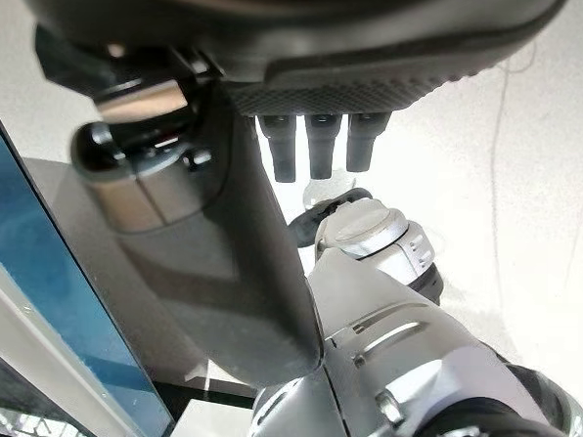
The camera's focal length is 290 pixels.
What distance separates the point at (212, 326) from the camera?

7.1 centimeters

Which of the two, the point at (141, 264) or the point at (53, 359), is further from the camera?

the point at (53, 359)

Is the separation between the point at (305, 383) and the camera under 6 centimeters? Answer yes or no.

no

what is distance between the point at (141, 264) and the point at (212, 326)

2.3 centimeters

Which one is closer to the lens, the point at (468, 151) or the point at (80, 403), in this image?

the point at (80, 403)

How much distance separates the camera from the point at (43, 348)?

27.7 centimeters

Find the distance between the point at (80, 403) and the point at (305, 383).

36.2 centimeters

